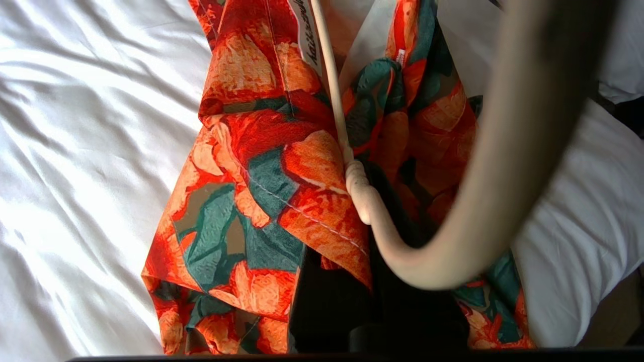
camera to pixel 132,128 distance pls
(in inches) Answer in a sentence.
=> Pixel 132,128 sits 12.7 in from the camera.
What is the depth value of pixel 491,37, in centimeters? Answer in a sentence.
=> Pixel 491,37 appears at a camera distance of 41.6 cm.
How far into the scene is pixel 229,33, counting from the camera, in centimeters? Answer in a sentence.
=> Pixel 229,33 is at a depth of 14.0 cm.
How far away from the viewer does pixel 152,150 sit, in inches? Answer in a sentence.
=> Seen from the camera, pixel 152,150 lies at a depth of 12.5 in.
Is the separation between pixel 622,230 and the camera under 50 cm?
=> Yes
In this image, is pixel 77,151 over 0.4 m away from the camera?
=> No
